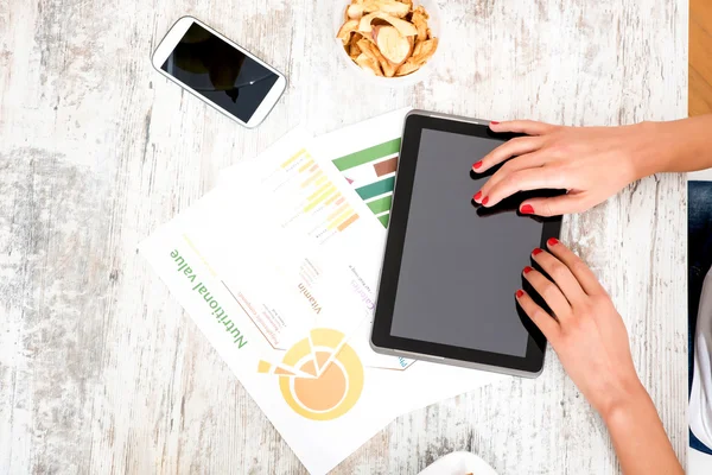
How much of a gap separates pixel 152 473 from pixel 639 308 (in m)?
0.62

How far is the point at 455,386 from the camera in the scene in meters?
0.68

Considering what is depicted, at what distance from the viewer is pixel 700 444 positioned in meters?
0.85

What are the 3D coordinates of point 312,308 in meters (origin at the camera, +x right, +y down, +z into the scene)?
(-0.05, 0.09, 0.69)

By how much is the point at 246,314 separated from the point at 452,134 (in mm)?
334

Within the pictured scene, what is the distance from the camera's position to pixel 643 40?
0.71 meters

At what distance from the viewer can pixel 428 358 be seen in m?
0.65

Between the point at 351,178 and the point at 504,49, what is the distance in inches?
10.0

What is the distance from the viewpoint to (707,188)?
2.87ft

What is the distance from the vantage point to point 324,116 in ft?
2.34

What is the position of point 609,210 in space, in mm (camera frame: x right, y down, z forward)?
(314, -33, 697)

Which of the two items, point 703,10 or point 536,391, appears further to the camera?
point 703,10

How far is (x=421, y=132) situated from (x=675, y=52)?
1.11ft

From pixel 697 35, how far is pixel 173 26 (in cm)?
112

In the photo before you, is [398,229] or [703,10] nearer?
[398,229]

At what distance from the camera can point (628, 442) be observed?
64 cm

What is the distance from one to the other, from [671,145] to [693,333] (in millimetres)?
343

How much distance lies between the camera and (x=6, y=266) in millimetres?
704

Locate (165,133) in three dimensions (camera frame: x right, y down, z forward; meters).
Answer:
(-0.24, -0.13, 0.71)

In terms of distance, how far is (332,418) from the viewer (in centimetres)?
67
